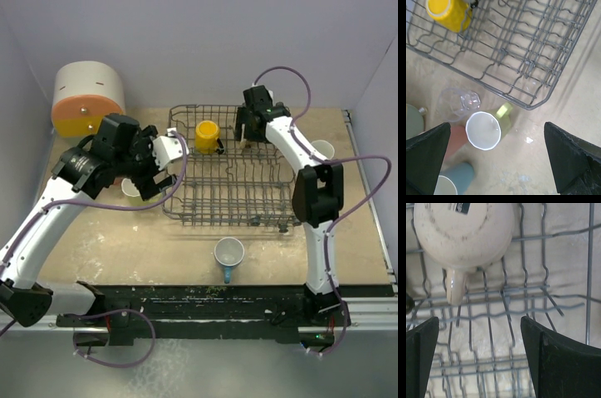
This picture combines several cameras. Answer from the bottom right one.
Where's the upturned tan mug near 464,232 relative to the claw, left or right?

left

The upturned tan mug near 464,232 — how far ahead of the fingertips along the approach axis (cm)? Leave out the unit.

5

